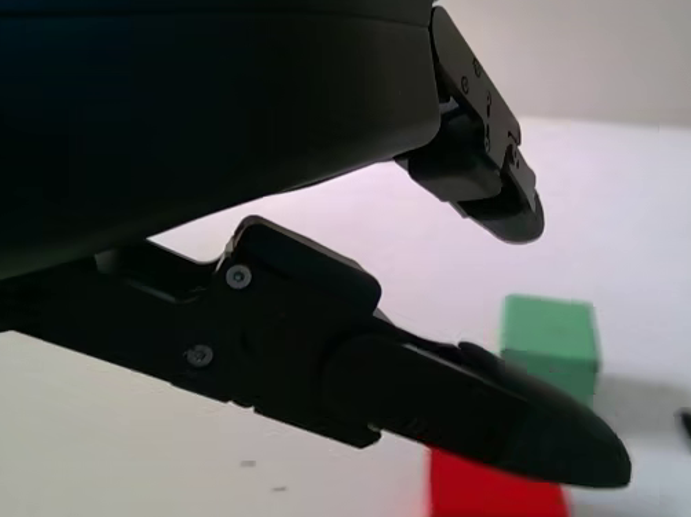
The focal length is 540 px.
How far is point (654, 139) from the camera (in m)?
0.529
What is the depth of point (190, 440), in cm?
25.5
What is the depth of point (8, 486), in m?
0.237
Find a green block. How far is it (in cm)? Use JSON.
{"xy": [549, 334], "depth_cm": 25.8}
